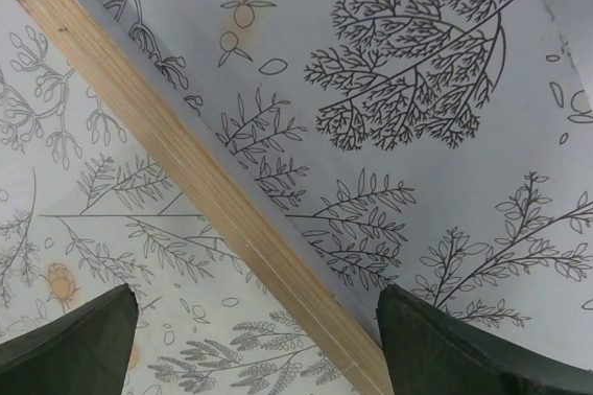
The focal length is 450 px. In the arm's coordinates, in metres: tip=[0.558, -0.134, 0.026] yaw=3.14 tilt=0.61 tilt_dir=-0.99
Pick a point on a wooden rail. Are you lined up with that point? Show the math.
Wooden rail: pixel (95, 44)
Where the gripper would land, going straight down: (265, 282)
Gap right in the picture ≈ -0.059 m
Gap up in the picture ≈ 0.078 m
Picture right, in the arm's axes = (cos(yaw), sin(yaw)) = (cos(3.14), sin(3.14)) = (-1.000, 0.002)
Picture up, in the arm's axes = (-sin(yaw), cos(yaw)) = (-0.002, -1.000)
Move = gap right × picture right + gap up × picture up = -0.059 × (-1.000, 0.002) + 0.078 × (-0.002, -1.000) = (0.059, -0.078) m
Target = tip + move = (0.558, -0.134) + (0.059, -0.078) = (0.617, -0.212) m
Distance to move = √(0.059² + (-0.078)²) = 0.098 m
Lined up (within 0.02 m)? 0.098 ≥ 0.02, so no
